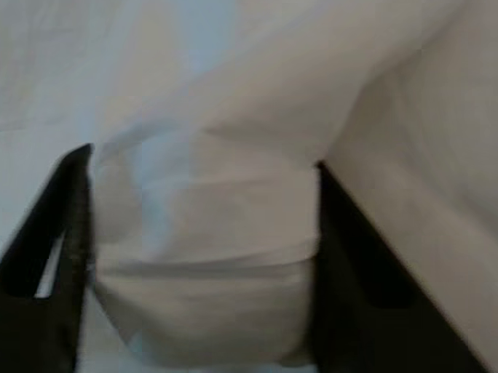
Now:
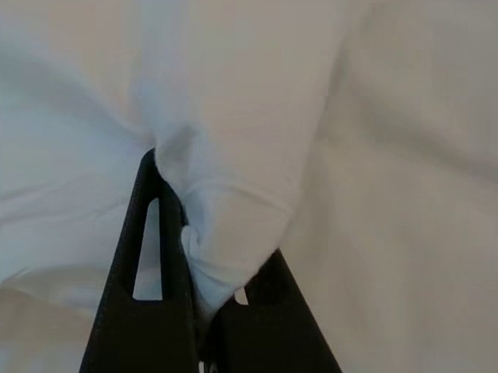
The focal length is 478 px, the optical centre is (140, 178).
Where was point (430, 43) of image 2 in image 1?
out of view
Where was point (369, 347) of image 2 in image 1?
out of view
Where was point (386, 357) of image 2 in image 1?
out of view
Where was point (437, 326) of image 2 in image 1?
out of view
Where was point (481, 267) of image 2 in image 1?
out of view
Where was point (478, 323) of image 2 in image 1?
out of view
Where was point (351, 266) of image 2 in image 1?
out of view
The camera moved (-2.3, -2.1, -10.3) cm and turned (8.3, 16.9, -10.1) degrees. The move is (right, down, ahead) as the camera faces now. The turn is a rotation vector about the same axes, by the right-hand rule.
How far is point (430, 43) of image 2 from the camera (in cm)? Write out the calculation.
Match in image 1: out of view, so can't triangulate
Depth by eye ~ 26.6 cm
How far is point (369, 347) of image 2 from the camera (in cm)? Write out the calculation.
Match in image 1: out of view, so can't triangulate
Depth by eye ~ 19.4 cm
